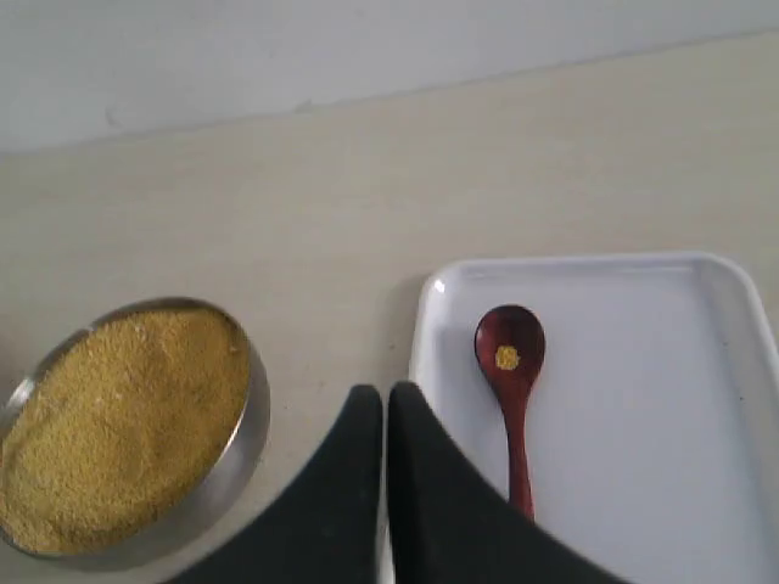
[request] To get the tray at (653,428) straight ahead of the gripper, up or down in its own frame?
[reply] Down.
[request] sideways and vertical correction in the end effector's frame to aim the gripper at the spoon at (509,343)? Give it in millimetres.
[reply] 77 mm right and 99 mm down.
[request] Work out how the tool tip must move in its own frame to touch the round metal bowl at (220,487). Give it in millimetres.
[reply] 77 mm left, 124 mm down and 129 mm forward.
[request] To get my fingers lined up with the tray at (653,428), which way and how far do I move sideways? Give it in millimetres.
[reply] 142 mm right.
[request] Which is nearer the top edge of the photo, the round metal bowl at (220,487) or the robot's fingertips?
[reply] The robot's fingertips.
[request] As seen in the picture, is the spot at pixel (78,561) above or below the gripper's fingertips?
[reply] Below.
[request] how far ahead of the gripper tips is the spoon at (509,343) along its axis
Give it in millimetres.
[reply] Approx. 223 mm.
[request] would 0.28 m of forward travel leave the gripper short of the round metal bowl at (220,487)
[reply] No.
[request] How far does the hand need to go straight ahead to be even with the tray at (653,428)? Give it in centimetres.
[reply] Approx. 16.5 cm.
